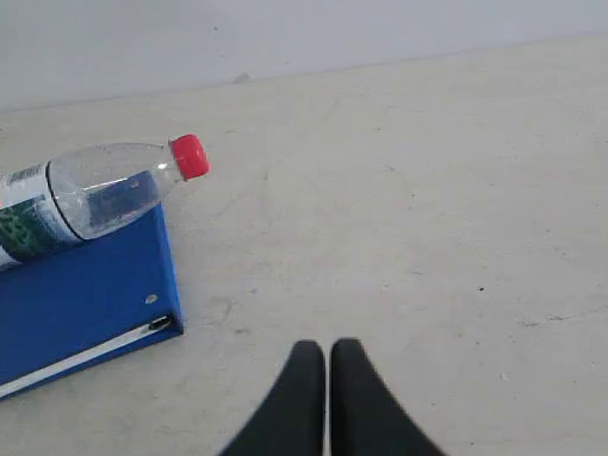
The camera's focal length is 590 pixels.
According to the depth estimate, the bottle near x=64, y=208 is 41.6 centimetres from the camera.
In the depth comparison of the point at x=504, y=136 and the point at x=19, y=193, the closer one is the point at x=19, y=193.
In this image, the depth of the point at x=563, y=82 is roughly 53.9 centimetres.
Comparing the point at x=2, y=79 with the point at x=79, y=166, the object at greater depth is the point at x=2, y=79.
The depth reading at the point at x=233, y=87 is 70.3 centimetres.
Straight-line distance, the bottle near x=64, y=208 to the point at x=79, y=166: 3.5 centimetres.
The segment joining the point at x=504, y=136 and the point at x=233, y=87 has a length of 34.4 centimetres.
